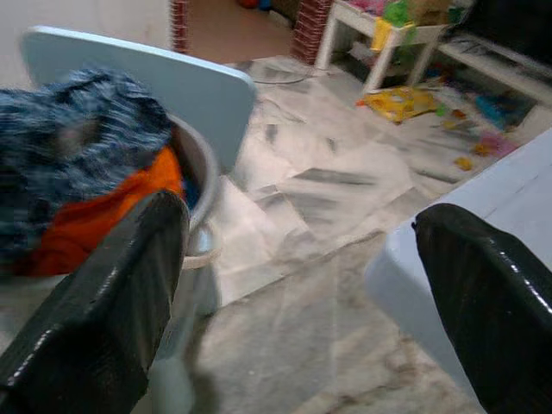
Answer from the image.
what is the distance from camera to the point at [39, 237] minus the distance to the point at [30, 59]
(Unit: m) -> about -0.24 m
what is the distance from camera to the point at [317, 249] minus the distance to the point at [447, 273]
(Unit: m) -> about 1.12 m
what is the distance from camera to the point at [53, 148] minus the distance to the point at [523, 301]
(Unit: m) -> about 0.28 m
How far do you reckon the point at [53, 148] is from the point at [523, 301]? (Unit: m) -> about 0.39 m
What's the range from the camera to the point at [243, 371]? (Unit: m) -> about 0.89 m
